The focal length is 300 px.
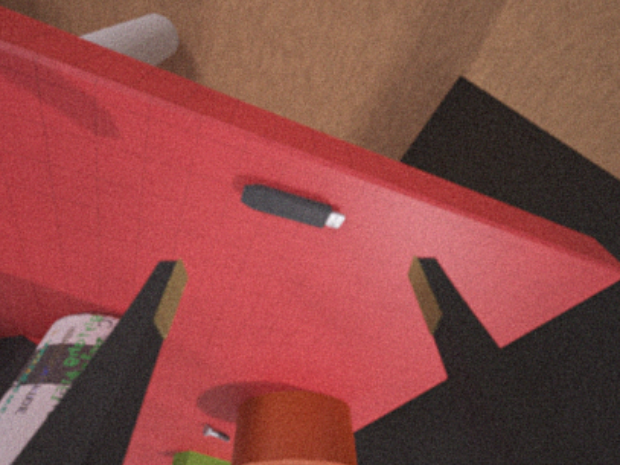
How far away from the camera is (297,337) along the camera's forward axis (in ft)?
0.70

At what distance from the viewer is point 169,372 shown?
0.25 metres

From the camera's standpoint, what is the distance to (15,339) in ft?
0.65

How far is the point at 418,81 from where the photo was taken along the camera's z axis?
2.546ft

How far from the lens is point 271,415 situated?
10.51 inches

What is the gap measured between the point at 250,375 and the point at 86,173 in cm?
20.3

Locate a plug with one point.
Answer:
(290, 206)

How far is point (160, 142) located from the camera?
10.7 cm

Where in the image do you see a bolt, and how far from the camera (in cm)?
(215,432), 34.3 cm

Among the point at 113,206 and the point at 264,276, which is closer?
the point at 113,206

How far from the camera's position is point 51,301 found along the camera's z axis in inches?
6.88

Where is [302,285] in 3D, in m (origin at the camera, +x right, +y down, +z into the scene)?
(-0.005, 0.030, 0.171)

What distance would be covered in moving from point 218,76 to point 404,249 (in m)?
0.79

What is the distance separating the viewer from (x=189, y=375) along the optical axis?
252 mm

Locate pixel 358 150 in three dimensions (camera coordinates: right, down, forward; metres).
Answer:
(0.023, -0.040, 0.138)

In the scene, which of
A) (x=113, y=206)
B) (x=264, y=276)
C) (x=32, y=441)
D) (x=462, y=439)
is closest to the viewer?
(x=32, y=441)

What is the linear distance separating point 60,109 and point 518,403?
0.507 feet

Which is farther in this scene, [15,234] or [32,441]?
[15,234]

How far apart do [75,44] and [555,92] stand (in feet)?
3.58
